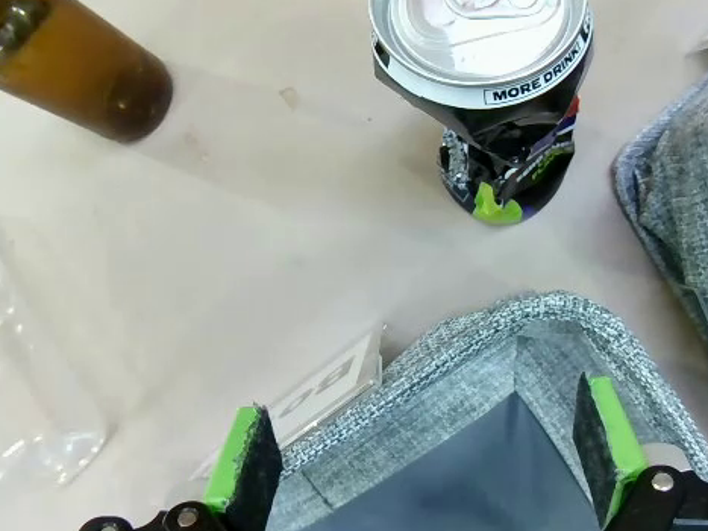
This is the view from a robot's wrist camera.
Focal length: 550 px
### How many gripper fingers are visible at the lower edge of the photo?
There are two gripper fingers visible.

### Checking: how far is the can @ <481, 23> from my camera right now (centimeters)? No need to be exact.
12 centimetres

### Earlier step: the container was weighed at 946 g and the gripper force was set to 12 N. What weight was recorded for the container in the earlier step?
The recorded weight of the container was 946 g.

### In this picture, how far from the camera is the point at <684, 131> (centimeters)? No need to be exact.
17 centimetres

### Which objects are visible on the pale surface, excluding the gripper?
The visible objects are a crumpled drink can, a brown bottle-like object, grey fabric containers, a label in a clear holder, and a clear plastic item.

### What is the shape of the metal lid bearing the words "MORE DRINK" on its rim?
Round.

